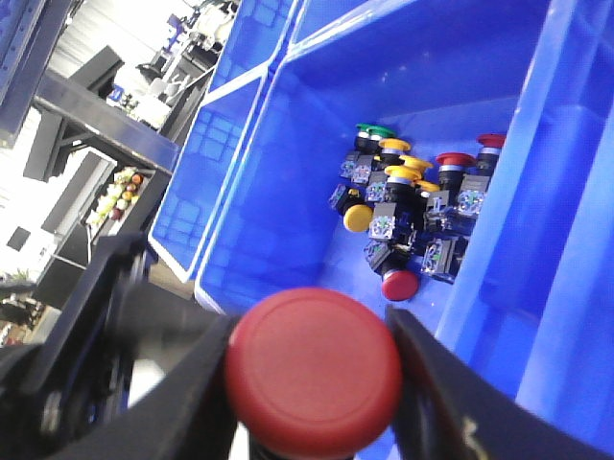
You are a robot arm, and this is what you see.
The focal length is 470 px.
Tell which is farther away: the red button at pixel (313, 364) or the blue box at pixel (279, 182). blue box
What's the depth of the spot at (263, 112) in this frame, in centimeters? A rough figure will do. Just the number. 59
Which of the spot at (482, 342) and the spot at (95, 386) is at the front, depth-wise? spot at (95, 386)
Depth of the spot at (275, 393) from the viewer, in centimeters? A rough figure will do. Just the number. 9
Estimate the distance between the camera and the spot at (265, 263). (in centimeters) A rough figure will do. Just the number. 62
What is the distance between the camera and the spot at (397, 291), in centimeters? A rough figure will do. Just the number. 48
